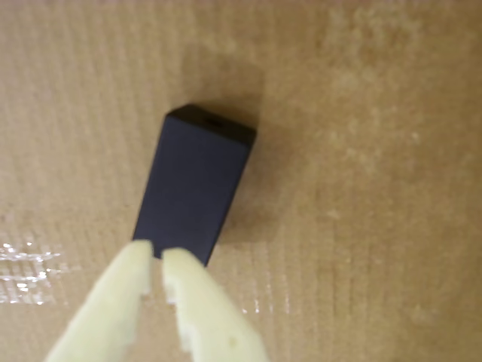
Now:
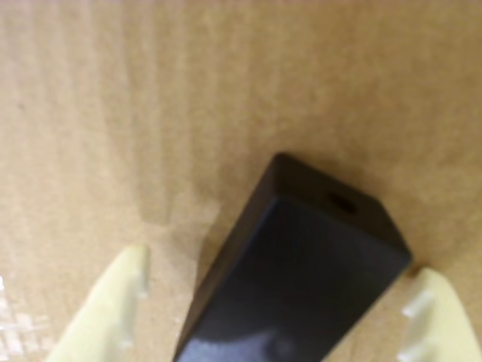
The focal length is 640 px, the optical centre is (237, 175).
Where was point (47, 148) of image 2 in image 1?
[51, 118]
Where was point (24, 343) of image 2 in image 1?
[47, 269]
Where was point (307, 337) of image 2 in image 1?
[208, 212]
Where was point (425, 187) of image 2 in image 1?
[282, 114]
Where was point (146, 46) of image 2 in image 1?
[102, 44]
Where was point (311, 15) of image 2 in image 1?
[191, 11]
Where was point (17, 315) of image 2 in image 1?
[42, 247]
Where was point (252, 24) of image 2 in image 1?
[159, 22]
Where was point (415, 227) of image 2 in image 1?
[282, 144]
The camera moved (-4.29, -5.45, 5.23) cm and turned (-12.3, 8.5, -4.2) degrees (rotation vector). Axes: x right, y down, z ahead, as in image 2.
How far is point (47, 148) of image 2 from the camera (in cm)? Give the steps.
Same point in image 1: (51, 118)
Lens distortion: small
Without the rotation = (51, 118) rotated by (12.3, -8.5, 4.2) degrees = (-59, -52)
Shift in y = -52 − 148 = -200 px
Pixels from centre = -52 − 175 = -227 px
Depth = (focal length × move down − pixels from centre × move ahead) ÷ shift = (640 × (-5.45) − (-227) × 5.23) ÷ (-200) = (-3488 − (-1187.21)) ÷ (-200) = -2300.79 ÷ (-200) = 11.5 cm
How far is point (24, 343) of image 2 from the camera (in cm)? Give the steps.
Same point in image 1: (47, 269)
Lens distortion: small
Without the rotation = (47, 269) rotated by (12.3, -8.5, 4.2) degrees = (-62, 114)
Shift in y = 114 − 343 = -229 px
Pixels from centre = 114 − 175 = -61 px
Depth = (focal length × move down − pixels from centre × move ahead) ÷ shift = (640 × (-5.45) − (-61) × 5.23) ÷ (-229) = (-3488 − (-319.03)) ÷ (-229) = -3168.97 ÷ (-229) = 13.8 cm
